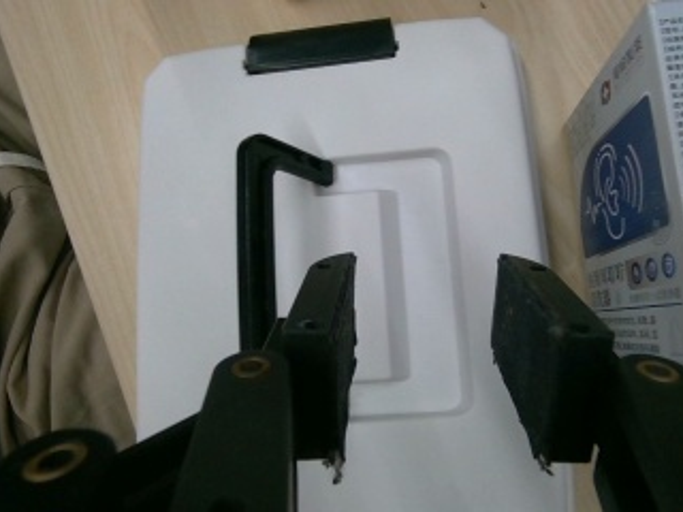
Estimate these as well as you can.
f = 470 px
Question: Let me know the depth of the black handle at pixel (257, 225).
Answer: Depth: 16.3 centimetres.

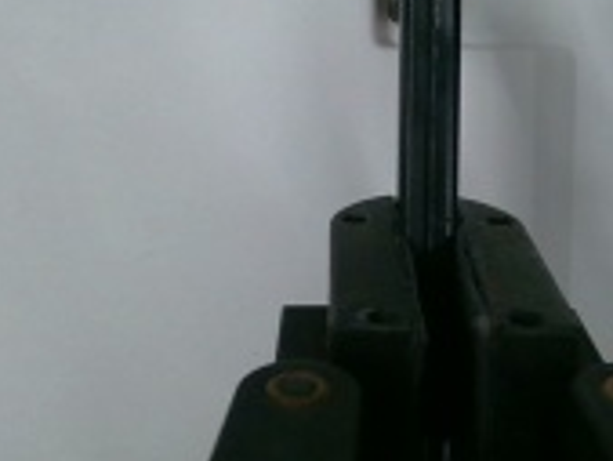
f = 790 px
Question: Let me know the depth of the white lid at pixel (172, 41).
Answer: Depth: 17.0 centimetres.

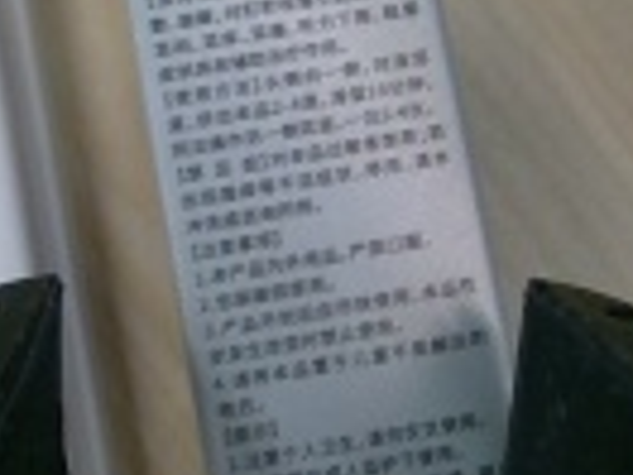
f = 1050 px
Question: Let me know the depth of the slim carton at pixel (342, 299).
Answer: Depth: 11.8 centimetres.

